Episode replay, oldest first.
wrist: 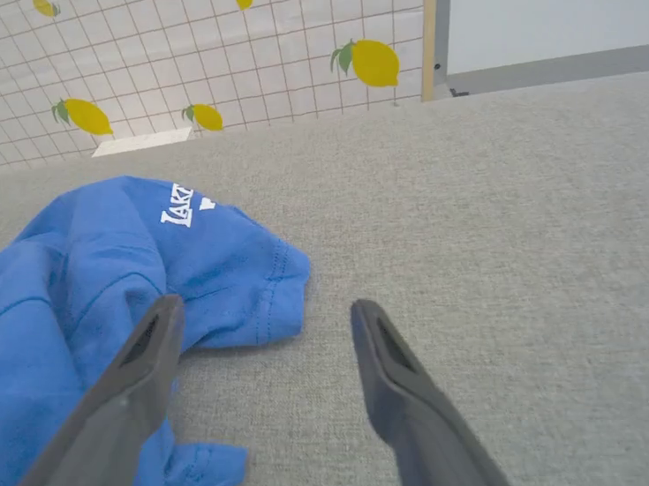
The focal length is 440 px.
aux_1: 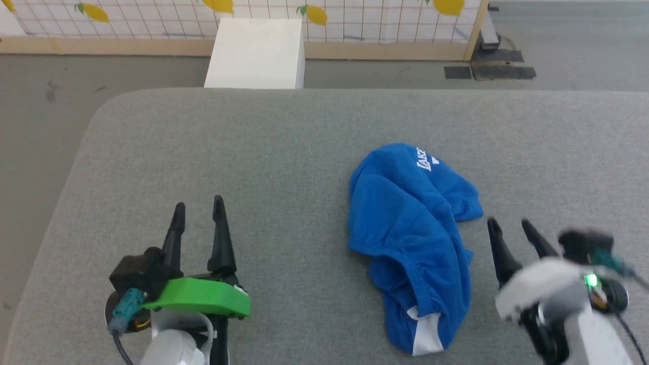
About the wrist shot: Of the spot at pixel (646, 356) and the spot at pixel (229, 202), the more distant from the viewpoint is the spot at pixel (229, 202).
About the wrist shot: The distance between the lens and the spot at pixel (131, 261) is 7.2 in.
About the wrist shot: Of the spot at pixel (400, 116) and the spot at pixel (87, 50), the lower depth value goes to the spot at pixel (400, 116).
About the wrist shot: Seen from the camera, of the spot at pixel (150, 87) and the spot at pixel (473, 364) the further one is the spot at pixel (150, 87).
